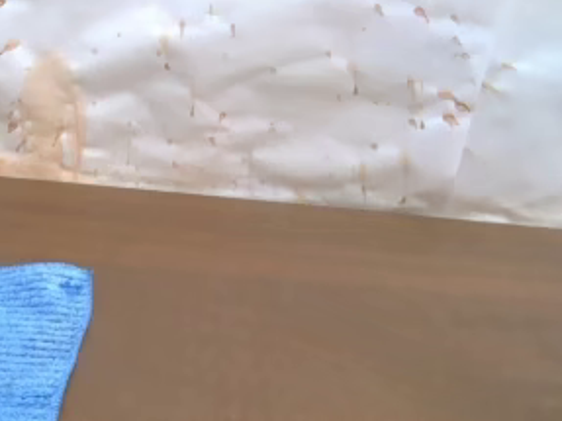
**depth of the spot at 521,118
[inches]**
It's 25.4 in away.

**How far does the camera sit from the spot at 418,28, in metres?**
About 0.598 m.

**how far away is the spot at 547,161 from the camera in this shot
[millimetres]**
I'd say 666 mm.

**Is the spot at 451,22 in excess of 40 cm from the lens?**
yes

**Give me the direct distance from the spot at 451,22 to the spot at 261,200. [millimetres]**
I get 225 mm.

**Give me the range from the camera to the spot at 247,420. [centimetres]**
Somewhere near 35.1 cm.

